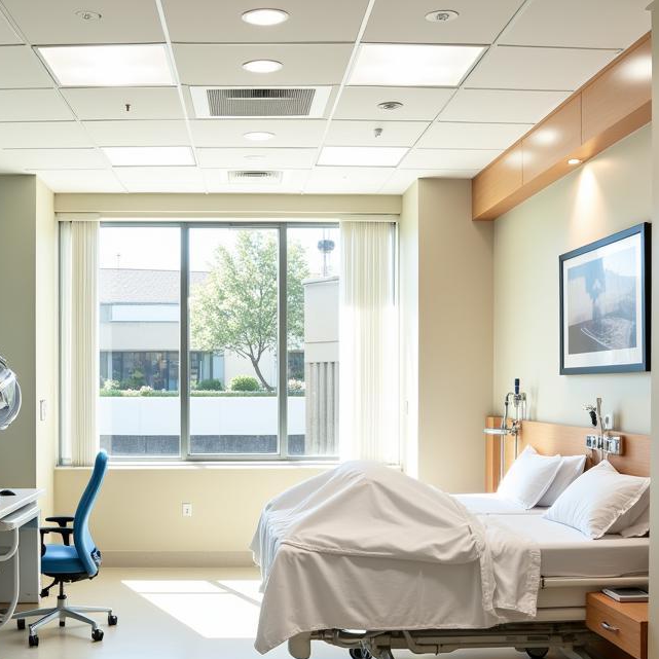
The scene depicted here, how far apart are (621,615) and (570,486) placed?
3.26ft

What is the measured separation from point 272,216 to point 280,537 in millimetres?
3718

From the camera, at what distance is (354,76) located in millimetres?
4397

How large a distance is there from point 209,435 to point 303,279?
1475 mm

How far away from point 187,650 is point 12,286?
115 inches

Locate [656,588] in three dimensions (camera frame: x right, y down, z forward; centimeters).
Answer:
(119, 95, 333)

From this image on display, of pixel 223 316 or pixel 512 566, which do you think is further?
pixel 223 316

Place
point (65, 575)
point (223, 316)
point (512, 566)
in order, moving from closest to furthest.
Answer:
point (512, 566) → point (65, 575) → point (223, 316)

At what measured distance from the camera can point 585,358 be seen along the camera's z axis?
491 centimetres

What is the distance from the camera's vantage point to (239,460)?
23.6 ft

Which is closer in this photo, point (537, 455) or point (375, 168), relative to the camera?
point (537, 455)

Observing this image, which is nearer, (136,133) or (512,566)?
(512,566)

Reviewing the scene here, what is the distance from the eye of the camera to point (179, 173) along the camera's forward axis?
635cm

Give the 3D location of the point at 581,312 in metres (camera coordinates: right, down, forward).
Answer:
(1.35, -0.09, 4.97)

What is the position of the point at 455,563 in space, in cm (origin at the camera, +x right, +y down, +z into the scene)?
(53, 99, 379)

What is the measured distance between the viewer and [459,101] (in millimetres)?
4748

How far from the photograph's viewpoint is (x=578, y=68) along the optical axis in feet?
14.1

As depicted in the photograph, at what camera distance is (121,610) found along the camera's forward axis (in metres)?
5.52

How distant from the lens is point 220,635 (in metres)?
4.97

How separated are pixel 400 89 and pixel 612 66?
3.22ft

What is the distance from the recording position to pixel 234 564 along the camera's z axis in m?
6.90

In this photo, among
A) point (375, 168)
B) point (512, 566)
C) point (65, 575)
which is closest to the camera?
point (512, 566)

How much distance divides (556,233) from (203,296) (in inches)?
119
